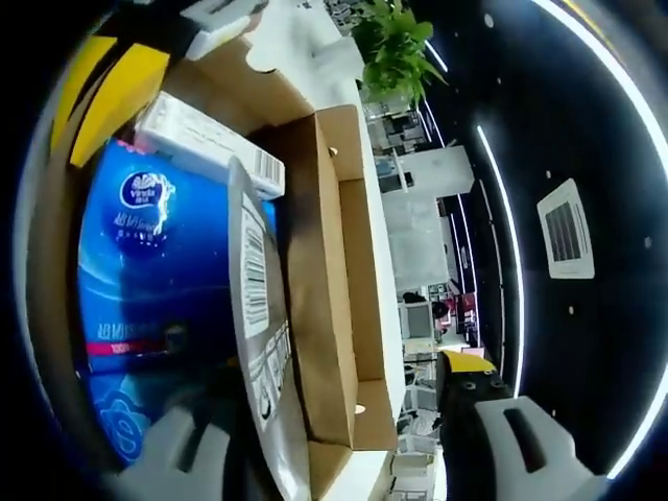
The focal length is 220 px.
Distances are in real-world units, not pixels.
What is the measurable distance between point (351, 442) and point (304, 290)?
126 millimetres

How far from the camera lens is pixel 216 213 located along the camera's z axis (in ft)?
0.335

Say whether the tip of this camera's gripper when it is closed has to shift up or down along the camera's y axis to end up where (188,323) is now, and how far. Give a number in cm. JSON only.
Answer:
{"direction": "up", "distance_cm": 2.4}

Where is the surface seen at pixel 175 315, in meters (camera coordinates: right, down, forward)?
(-0.076, 0.027, 0.072)

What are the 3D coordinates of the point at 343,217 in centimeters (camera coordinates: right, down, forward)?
(-0.5, -4.9, 29.8)

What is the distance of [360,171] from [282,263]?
193 millimetres

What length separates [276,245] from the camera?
14.4 cm

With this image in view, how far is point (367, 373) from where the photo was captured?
25.6 cm

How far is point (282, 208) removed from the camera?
158 millimetres

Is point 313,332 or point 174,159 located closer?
point 174,159

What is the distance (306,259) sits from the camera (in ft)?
0.485

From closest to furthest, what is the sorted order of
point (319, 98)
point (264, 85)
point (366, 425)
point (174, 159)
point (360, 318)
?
point (174, 159) < point (264, 85) < point (366, 425) < point (360, 318) < point (319, 98)

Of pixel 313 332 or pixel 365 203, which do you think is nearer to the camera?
pixel 313 332

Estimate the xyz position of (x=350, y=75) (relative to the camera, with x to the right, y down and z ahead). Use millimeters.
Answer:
(8, -509, 476)

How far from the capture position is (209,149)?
0.298 feet

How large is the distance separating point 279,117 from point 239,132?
3.9 centimetres

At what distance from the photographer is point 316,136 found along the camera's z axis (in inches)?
6.41

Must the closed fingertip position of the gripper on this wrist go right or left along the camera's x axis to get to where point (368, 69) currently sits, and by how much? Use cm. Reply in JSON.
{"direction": "right", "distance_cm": 4.2}

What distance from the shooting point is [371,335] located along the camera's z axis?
0.268 meters

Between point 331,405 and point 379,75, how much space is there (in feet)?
2.078

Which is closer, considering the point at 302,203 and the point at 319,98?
the point at 302,203

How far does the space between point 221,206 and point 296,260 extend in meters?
0.064

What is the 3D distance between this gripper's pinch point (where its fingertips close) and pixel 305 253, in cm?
7.2

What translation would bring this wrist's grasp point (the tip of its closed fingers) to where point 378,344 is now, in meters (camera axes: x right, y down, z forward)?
(0.029, 0.062, 0.138)

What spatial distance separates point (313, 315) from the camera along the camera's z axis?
0.462 ft

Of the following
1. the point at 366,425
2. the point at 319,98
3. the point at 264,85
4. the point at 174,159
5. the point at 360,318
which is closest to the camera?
the point at 174,159

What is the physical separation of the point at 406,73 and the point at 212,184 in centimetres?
56.1
